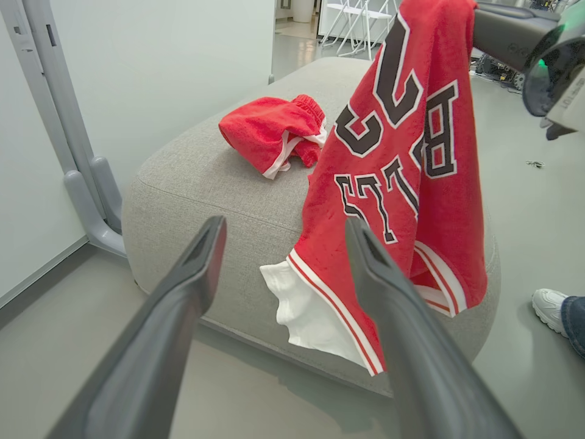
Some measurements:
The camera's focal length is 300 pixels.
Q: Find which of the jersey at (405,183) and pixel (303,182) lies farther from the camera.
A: Pixel (303,182).
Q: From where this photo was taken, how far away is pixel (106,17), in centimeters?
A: 55.3 centimeters.
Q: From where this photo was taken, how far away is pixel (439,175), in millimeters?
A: 222 millimeters.
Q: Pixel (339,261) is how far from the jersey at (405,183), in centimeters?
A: 11.3 centimeters.
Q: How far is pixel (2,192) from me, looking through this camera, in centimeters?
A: 46.9 centimeters.
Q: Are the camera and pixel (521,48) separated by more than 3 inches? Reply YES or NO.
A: YES.
